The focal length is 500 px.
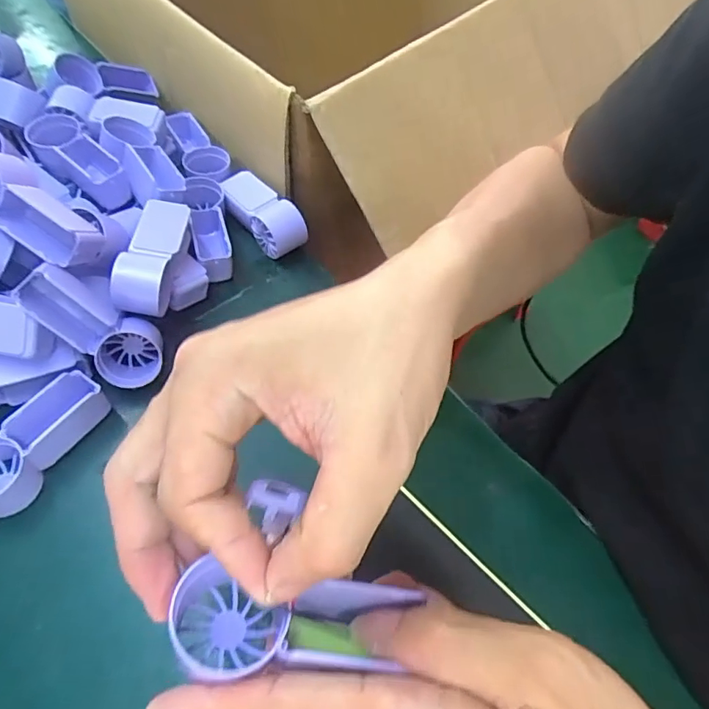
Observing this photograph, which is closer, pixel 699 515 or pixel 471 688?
pixel 471 688

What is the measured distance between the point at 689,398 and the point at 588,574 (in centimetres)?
12.3

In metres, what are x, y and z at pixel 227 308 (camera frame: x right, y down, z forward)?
(-0.101, -0.036, 0.401)

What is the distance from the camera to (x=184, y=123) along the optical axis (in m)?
0.493

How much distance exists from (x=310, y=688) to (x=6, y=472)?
25.8 centimetres

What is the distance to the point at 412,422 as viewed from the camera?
0.517 feet

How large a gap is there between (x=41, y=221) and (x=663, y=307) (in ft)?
1.234

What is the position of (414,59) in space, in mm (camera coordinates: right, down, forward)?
(49, -240, 410)

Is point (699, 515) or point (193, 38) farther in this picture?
point (193, 38)

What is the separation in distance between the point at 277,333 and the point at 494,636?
4.61 inches

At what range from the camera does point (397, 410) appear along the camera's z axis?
15.6cm

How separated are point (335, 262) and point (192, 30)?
23.4 centimetres

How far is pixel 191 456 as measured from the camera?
154 millimetres

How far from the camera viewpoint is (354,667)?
163 millimetres

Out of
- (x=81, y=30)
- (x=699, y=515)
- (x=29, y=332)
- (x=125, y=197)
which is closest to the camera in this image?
(x=699, y=515)

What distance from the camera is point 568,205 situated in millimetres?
314

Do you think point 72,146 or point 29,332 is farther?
point 72,146

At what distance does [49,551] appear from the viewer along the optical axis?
0.300 meters

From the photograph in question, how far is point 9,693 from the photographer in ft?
0.868

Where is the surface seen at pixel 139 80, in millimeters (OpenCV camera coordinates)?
(-214, -274, 504)

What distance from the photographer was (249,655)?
0.601 feet

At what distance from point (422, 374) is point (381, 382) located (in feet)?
0.049

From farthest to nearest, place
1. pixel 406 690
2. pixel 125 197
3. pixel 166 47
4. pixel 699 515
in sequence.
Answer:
pixel 166 47 → pixel 125 197 → pixel 699 515 → pixel 406 690
